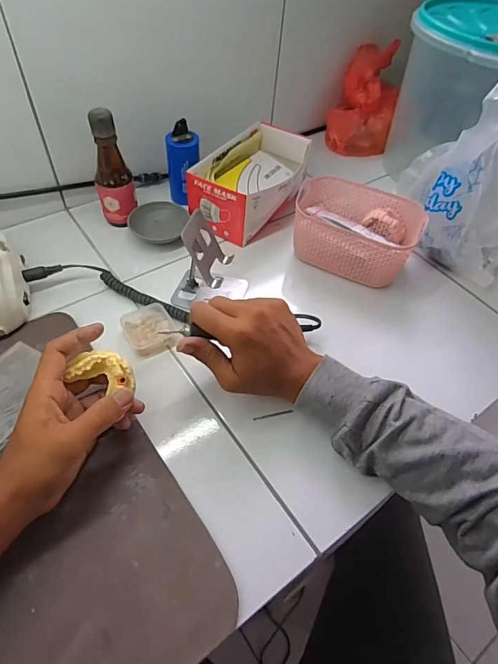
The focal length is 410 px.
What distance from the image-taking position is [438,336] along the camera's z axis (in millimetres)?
575

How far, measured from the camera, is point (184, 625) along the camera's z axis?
0.328m

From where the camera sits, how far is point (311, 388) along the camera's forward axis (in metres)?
0.410

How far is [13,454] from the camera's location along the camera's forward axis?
1.108 ft

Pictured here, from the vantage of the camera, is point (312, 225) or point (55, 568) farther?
point (312, 225)

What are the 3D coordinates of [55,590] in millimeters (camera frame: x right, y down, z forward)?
(-160, 213, 338)

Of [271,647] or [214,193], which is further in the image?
[271,647]

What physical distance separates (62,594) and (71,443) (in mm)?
123

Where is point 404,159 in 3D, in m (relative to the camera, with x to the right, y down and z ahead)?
(0.282, -0.312, 0.750)

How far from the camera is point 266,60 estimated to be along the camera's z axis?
706mm

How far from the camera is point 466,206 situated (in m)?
0.522

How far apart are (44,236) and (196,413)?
1.258ft

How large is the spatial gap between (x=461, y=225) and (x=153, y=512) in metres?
0.500

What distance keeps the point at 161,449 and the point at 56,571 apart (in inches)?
5.15

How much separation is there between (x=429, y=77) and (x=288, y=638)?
1.161 metres

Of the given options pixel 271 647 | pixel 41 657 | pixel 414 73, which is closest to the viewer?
pixel 41 657

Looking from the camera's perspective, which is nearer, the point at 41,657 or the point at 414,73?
the point at 41,657

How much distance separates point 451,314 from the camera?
57.6 centimetres

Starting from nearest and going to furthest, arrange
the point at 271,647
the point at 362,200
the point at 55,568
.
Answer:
the point at 55,568 → the point at 362,200 → the point at 271,647

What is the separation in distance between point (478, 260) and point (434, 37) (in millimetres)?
338

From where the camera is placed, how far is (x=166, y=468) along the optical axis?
40.3 cm

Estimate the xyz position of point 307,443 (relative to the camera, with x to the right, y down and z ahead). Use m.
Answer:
(0.062, 0.118, 0.439)

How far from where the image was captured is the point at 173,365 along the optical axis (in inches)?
19.09
